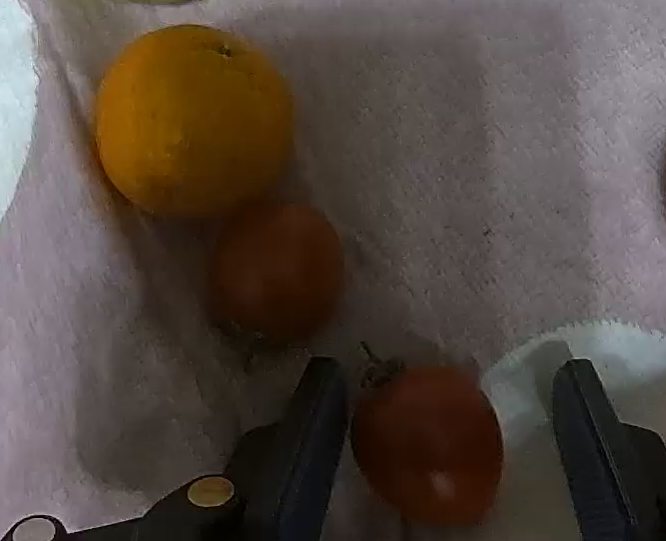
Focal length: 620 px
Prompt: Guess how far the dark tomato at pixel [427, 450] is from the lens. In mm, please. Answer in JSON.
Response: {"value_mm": 102}

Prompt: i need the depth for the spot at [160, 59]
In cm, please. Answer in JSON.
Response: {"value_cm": 11.3}

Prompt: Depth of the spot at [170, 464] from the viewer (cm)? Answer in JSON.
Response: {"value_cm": 10.6}

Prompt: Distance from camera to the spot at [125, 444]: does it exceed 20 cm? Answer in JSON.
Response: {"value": false}

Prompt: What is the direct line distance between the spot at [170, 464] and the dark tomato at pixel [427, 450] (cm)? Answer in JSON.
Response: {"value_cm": 4.6}

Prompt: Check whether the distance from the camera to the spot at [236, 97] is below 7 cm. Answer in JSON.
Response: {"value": false}

